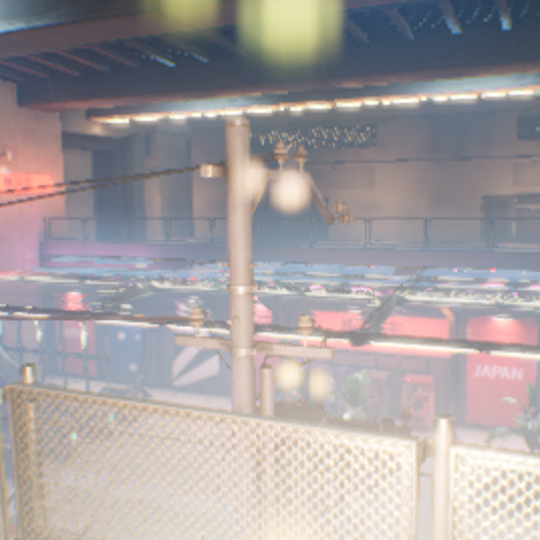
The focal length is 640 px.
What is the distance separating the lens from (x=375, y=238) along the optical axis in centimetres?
4780

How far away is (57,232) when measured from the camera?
35522 millimetres

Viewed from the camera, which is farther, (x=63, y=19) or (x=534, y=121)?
(x=534, y=121)

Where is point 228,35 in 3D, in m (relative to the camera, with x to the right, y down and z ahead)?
(-1.54, -9.08, 25.60)

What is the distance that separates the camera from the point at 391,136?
153 ft

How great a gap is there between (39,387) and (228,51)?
81.4 ft

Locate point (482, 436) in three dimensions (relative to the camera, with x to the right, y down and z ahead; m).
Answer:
(8.36, 6.54, 24.68)

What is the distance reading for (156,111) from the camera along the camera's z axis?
1416 inches

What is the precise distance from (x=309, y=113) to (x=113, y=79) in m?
21.5

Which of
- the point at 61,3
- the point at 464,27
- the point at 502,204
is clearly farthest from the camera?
the point at 502,204

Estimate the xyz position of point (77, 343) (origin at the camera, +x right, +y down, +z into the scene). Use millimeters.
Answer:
(-9956, 3922, 33875)

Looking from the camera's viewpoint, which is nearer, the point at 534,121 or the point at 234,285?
the point at 234,285

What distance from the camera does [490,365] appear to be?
81.7 feet

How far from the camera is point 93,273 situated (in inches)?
1300

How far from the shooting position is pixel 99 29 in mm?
17831

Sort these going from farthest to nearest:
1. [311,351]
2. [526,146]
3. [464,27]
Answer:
[526,146], [464,27], [311,351]

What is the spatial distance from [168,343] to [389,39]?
55.9ft

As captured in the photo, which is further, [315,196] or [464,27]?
[464,27]

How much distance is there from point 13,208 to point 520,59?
79.5 feet

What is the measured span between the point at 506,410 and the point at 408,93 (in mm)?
14863

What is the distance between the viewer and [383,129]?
4672 centimetres

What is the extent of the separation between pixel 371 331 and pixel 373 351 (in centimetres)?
1352

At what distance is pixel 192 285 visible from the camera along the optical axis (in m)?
18.2
